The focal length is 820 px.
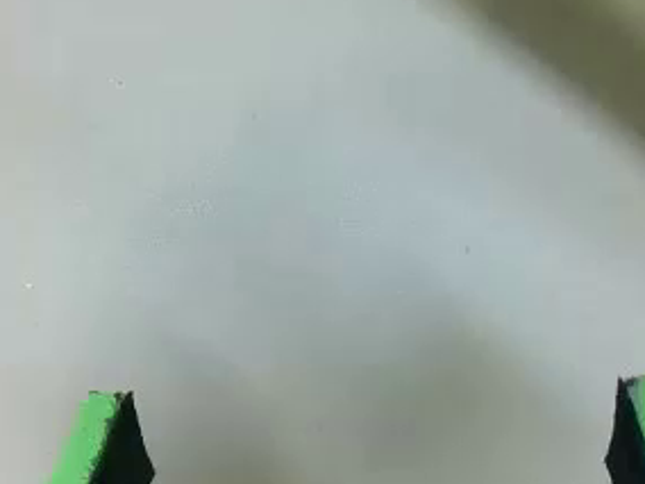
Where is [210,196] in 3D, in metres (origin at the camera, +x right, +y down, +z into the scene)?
(-0.034, -0.013, 0.243)

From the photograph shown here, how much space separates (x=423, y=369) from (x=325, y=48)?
0.10m

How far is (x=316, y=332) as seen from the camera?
0.24m

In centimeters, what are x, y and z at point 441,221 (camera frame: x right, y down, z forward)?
(3.6, -0.6, 24.7)

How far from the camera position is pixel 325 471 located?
244 mm

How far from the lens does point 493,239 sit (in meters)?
0.25

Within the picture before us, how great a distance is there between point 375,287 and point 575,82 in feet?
0.30

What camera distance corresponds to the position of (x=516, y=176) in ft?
0.82

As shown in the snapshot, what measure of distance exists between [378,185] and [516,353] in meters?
0.07

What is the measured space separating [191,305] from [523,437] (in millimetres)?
110

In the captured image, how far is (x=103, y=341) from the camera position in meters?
0.24

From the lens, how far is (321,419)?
0.801 feet

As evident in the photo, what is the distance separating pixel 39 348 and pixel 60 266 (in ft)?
0.09

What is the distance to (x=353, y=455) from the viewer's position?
9.63 inches

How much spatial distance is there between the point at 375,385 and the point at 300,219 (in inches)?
2.16

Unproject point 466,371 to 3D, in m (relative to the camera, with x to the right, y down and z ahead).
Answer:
(0.044, 0.040, 0.247)

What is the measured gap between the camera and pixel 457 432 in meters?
0.25

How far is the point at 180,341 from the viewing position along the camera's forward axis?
242 millimetres
